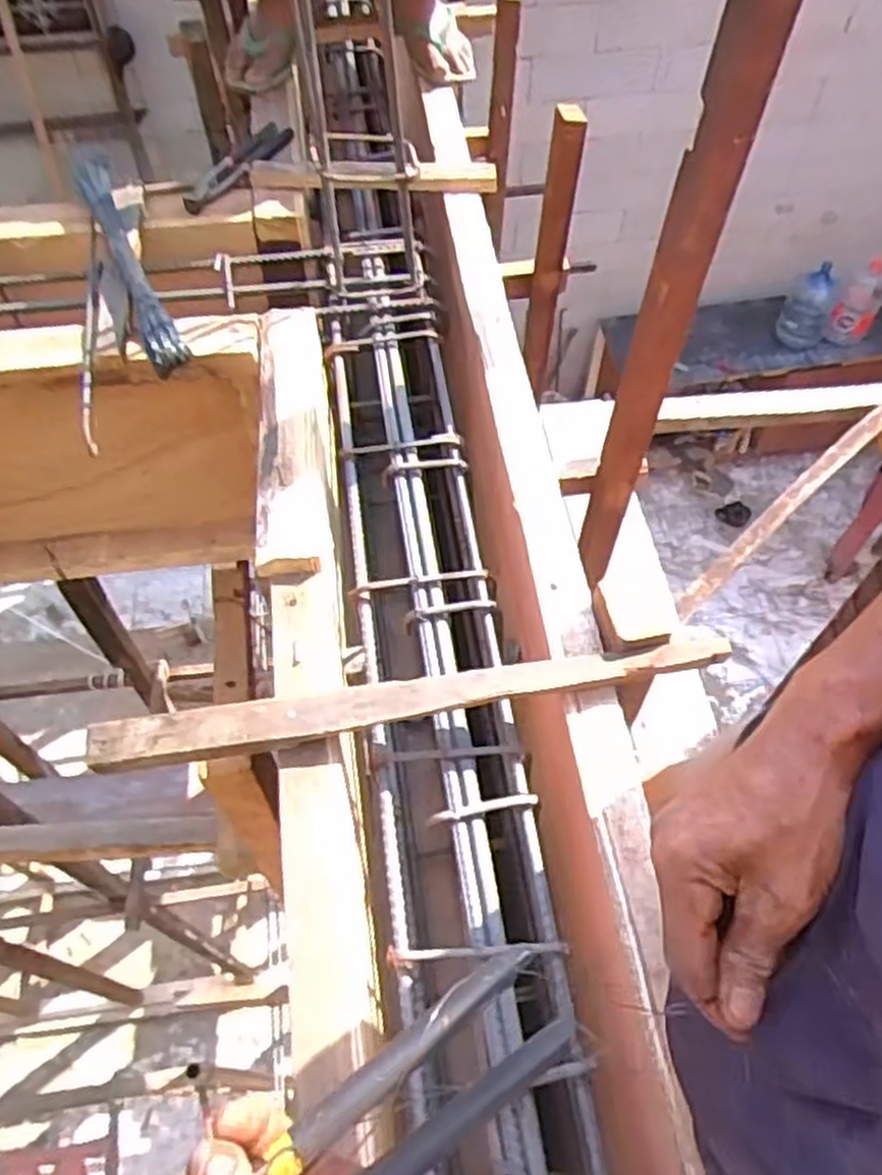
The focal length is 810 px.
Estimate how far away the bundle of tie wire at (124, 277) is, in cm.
95.2
